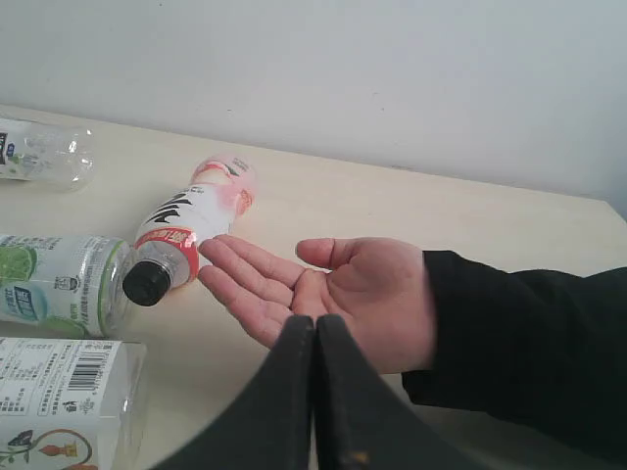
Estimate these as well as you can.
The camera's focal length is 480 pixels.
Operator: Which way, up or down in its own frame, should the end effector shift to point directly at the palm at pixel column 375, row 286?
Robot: You'd move down.
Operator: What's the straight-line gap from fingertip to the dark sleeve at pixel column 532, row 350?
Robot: roughly 16.2 centimeters
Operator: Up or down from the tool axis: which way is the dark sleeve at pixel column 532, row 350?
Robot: Shift down.
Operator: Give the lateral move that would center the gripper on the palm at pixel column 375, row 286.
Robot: About 3.5 centimeters right, I think.
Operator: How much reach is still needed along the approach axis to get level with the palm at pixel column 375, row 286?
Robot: Approximately 13.2 centimeters.
